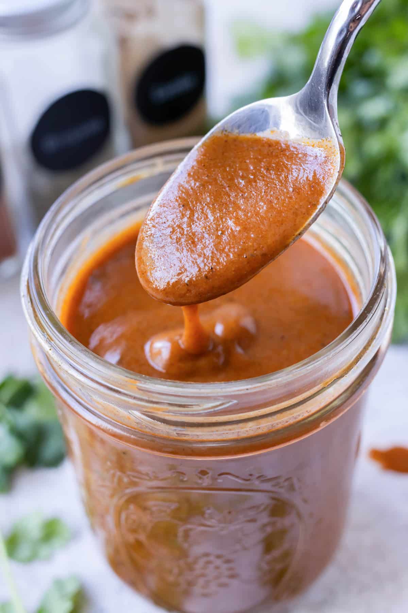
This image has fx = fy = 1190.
**What's the depth to the sauce on spoon at column 229, row 214? I need it in centimetres. A rough figure will do. Answer in a sentence.**
From the look of it, the sauce on spoon at column 229, row 214 is 24 cm from the camera.

**Guess how far the jar rim at column 158, row 386 is from the lens. I need it in centimetres. A rough figure will do. Answer in a sentence.**
In camera coordinates, the jar rim at column 158, row 386 has a depth of 23 cm.

**Please identify which of the cilantro sprig at column 36, row 537 and the black oval label at column 71, row 130 is nearest the camera. Answer in a sentence.**
Looking at the cilantro sprig at column 36, row 537 and the black oval label at column 71, row 130, what sits nearer the lens is the cilantro sprig.

**The point at column 57, row 178 is further than the point at column 349, row 211 by how much? I need it in centimetres. A rough figure will do. Answer in a sentence.**
From the camera, the point at column 57, row 178 is more distant than the point at column 349, row 211 by 12 cm.

**What's the z-distance of the point at column 291, row 409 from the camera? I need it in centimetres. A rough figure will do. Answer in a sentence.**
The distance between the camera and the point at column 291, row 409 comes out to 24 cm.

**So is the point at column 167, row 362 further from the camera than 14 cm, would you say? Answer yes or no.**
yes

